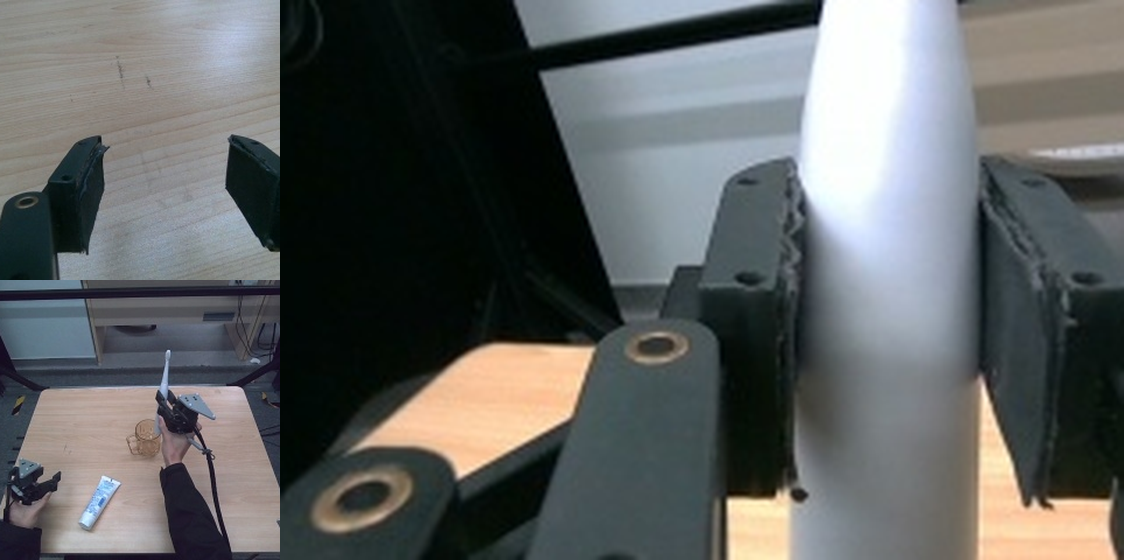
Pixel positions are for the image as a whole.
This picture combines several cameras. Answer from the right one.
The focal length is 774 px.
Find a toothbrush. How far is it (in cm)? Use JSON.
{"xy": [884, 214], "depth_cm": 9.3}
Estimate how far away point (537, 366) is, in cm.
54.7
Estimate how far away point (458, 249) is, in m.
1.501
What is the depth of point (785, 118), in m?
1.460
